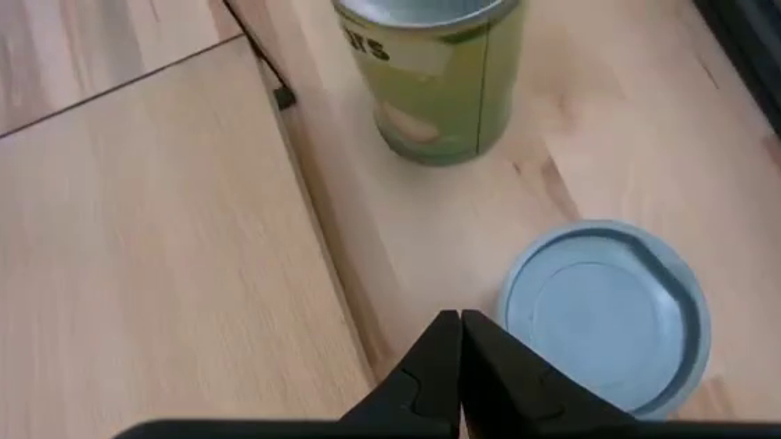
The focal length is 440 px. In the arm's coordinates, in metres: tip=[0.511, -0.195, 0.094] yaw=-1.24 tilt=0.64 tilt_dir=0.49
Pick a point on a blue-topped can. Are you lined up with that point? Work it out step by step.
Blue-topped can: pixel (606, 314)
Where the gripper would land if it went straight down: (467, 341)
Offset right in the image: about 0.048 m
Offset up in the image: about 0.009 m
Image right, in the arm's axes = (cos(yaw), sin(yaw)) = (cos(-1.24), sin(-1.24)) = (0.325, -0.946)
Image up, in the arm's axes = (-sin(yaw), cos(yaw)) = (0.946, 0.325)
Move = offset right * image right + offset up * image up = 0.048 * (0.325, -0.946) + 0.009 * (0.946, 0.325) = (0.024, -0.042) m
Goal = tip + move = (0.511, -0.195) + (0.024, -0.042) = (0.535, -0.237) m
Distance to move = sqrt(0.024^2 + (-0.042)^2) = 0.048 m
Lined up (within 0.02 m)? 0.048 >= 0.02, so no
